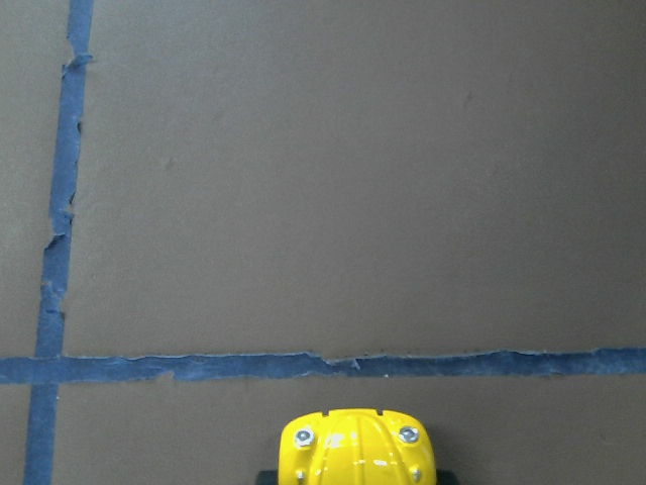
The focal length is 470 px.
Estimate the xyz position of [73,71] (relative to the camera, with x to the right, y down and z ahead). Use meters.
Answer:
(-0.106, -0.074, 0.199)

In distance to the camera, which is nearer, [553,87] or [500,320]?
[500,320]

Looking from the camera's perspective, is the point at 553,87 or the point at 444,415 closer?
the point at 444,415

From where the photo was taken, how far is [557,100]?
7.75 inches

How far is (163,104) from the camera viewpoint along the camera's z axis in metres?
0.196

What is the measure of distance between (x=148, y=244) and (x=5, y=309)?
59mm

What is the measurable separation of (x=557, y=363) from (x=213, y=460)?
0.428 feet

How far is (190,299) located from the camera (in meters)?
0.179

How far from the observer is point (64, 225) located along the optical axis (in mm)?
185

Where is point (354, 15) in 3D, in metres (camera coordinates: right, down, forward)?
(0.014, -0.100, 0.205)

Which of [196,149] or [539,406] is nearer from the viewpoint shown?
[539,406]

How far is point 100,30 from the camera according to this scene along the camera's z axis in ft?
0.667

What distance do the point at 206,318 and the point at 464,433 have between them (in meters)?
0.104

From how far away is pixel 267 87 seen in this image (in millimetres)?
198

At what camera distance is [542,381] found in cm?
17.3

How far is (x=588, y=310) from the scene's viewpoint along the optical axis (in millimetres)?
178

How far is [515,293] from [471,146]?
0.062 m

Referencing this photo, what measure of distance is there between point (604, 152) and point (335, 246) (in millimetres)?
117

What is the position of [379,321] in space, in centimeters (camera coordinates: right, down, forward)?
(2.1, 2.9, 17.7)

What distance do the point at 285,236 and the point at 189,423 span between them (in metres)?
0.077

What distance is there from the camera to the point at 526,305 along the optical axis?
0.586 ft
